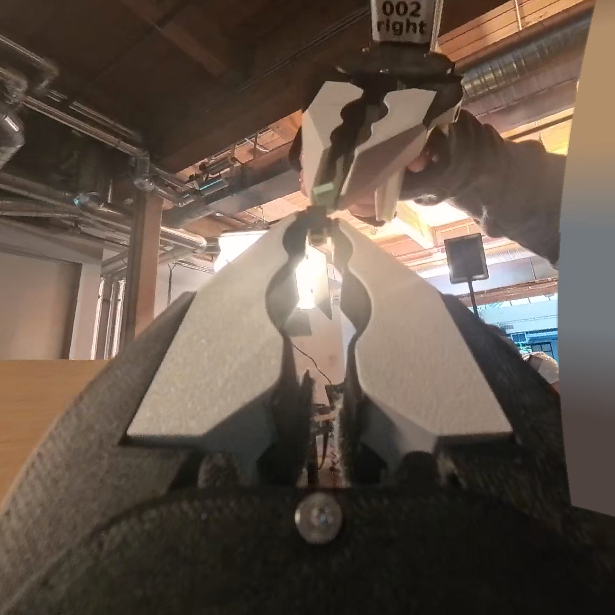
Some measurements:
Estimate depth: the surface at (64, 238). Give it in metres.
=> ~3.904 m
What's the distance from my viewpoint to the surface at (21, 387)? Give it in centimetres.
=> ~47.0 cm
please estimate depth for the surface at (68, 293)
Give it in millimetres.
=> ~4016 mm
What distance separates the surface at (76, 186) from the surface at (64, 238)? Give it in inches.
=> ~30.5 in
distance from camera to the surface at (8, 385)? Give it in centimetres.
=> ~46.4 cm
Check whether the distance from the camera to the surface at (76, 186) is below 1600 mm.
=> nope
